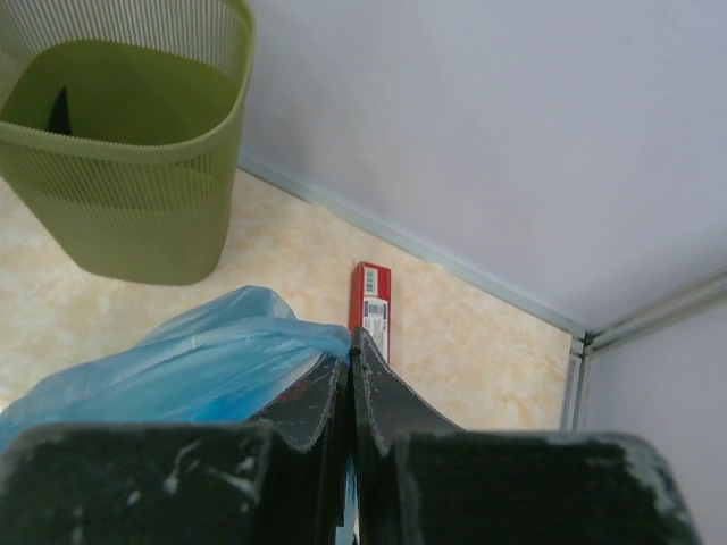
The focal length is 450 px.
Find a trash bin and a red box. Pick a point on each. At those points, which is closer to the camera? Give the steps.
Trash bin: pixel (122, 91), depth ~ 55.7 cm
Red box: pixel (369, 278), depth ~ 64.0 cm
Compare the depths: 55.7 < 64.0
Answer: trash bin
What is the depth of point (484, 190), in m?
0.625
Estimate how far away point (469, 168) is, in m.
0.604
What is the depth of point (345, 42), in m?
0.524
